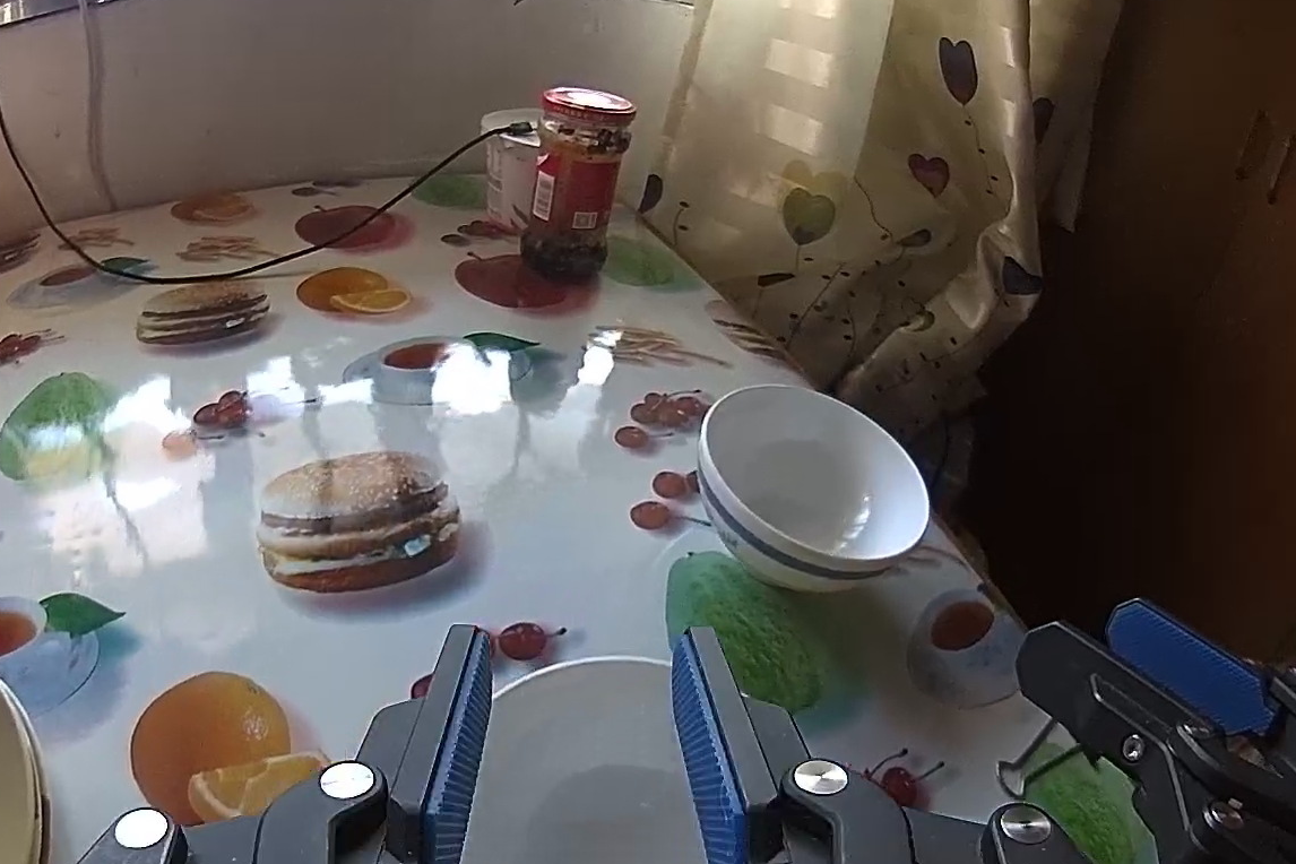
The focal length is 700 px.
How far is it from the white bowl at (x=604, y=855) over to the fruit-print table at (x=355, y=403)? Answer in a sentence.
Taking depth into account, the white bowl at (x=604, y=855) and the fruit-print table at (x=355, y=403) are 0.27 metres apart.
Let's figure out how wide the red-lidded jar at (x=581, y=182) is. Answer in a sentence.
The red-lidded jar at (x=581, y=182) measures 0.06 metres across.
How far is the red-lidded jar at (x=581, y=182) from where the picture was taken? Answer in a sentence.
Along the camera's viewing axis, the red-lidded jar at (x=581, y=182) is 0.45 metres out.
